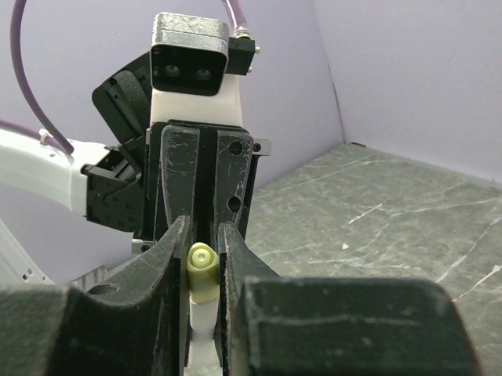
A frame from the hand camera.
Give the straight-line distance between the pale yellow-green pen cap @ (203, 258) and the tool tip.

3.1 centimeters

